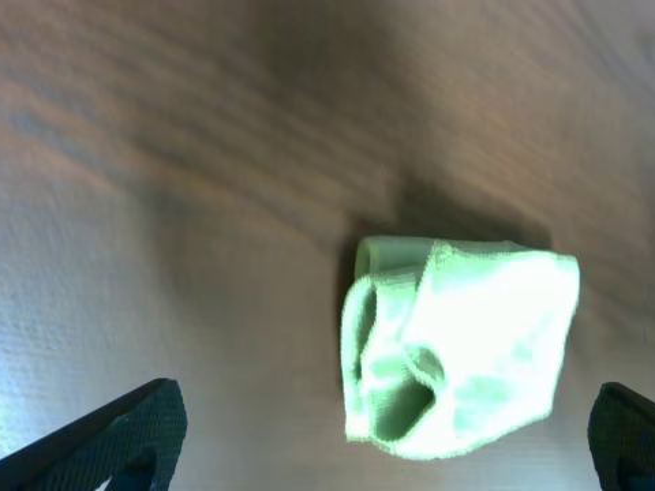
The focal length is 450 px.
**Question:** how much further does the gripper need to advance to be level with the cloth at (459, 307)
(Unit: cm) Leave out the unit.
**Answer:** 10.5

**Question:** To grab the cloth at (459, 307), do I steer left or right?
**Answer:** right

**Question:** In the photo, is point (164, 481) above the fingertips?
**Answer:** no

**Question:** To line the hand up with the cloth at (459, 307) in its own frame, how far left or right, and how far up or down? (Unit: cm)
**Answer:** right by 3.7 / down by 4.6

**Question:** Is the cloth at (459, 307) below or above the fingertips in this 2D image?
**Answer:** above

